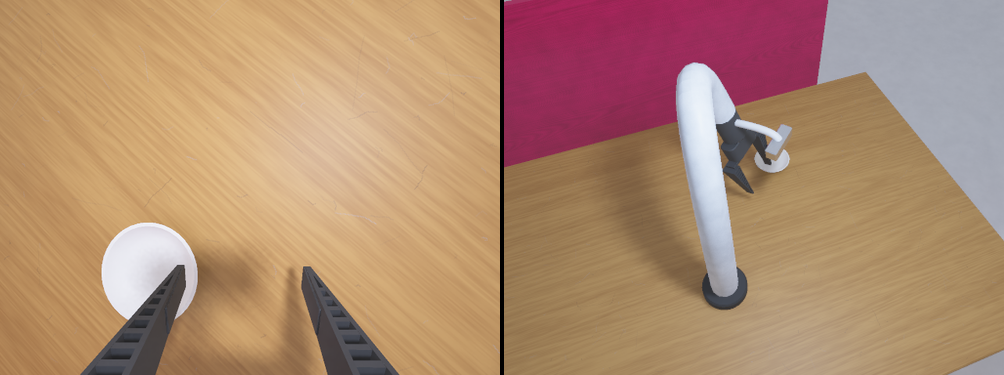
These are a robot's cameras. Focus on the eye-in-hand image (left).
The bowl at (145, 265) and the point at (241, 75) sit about 186mm from each other.
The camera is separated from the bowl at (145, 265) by 212mm.
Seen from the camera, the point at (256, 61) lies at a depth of 206mm.
